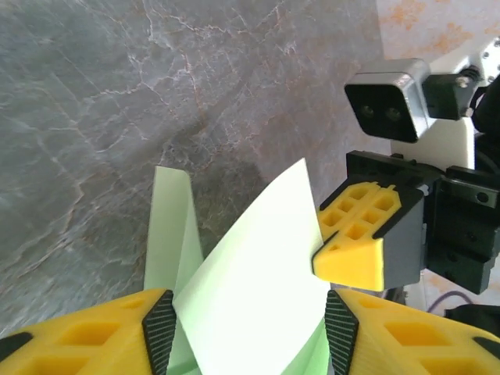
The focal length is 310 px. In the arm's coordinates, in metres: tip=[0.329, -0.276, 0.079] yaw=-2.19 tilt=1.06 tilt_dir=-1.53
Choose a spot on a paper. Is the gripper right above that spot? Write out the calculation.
Paper: pixel (251, 306)
Spot straight below the gripper: (191, 291)
Offset right in the picture: about 0.036 m
Offset up in the picture: about -0.014 m
Picture right, in the arm's axes = (cos(yaw), sin(yaw)) = (cos(-2.19), sin(-2.19)) = (-0.580, -0.814)
Picture up, in the arm's axes = (-sin(yaw), cos(yaw)) = (0.814, -0.580)
Move = offset right * picture right + offset up * picture up = 0.036 * (-0.580, -0.814) + (-0.014) * (0.814, -0.580) = (-0.032, -0.021) m
Target = tip + move = (0.329, -0.276) + (-0.032, -0.021) = (0.297, -0.297) m
Length of the move = sqrt((-0.032)^2 + (-0.021)^2) = 0.038 m
Lined up (within 0.02 m)? 0.038 >= 0.02, so no
